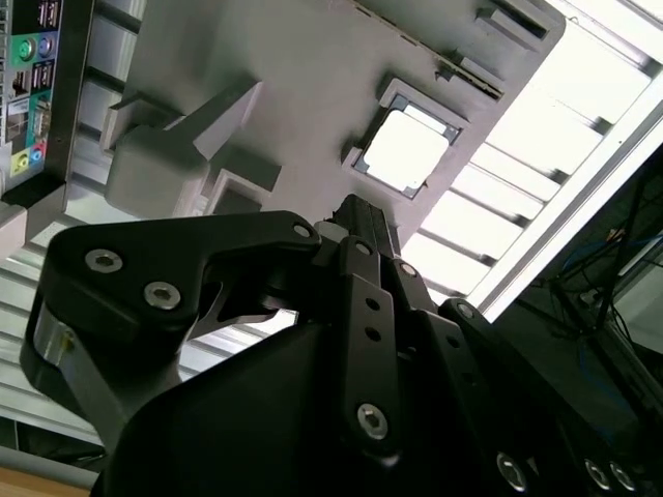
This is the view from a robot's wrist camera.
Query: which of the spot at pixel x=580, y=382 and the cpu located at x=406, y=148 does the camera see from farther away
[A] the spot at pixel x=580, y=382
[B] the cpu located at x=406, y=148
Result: [A]
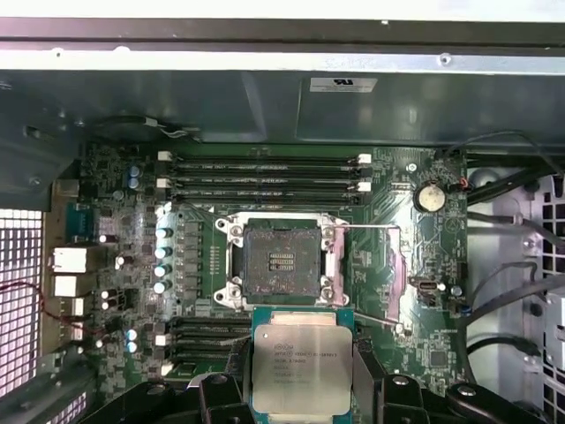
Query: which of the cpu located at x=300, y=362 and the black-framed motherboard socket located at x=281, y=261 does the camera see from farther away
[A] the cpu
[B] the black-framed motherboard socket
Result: [B]
